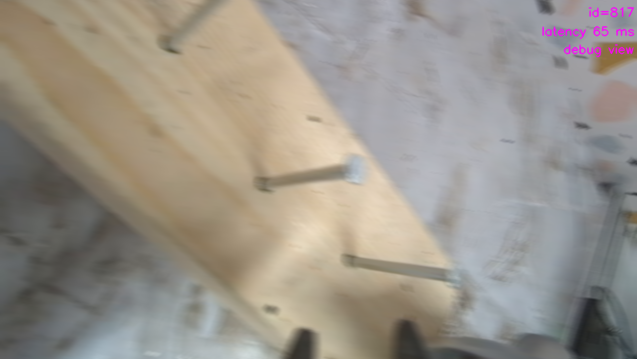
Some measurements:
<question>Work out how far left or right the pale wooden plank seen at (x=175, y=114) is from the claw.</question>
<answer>left: 5.1 centimetres</answer>
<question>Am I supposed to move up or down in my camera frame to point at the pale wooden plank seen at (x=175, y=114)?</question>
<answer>up</answer>
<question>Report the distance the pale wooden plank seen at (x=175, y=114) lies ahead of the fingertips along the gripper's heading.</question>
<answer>4.1 centimetres</answer>
